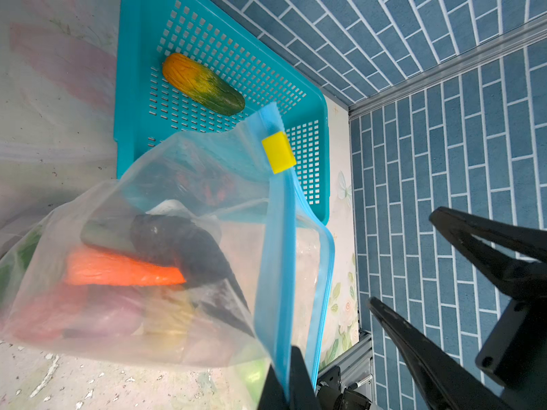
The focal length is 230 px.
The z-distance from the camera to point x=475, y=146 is 579 millimetres.
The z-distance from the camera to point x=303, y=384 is 67 millimetres.
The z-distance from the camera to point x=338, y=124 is 725 millimetres.
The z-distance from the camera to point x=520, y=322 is 110 millimetres.
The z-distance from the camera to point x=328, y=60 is 609 millimetres.
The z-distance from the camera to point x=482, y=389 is 79 millimetres.
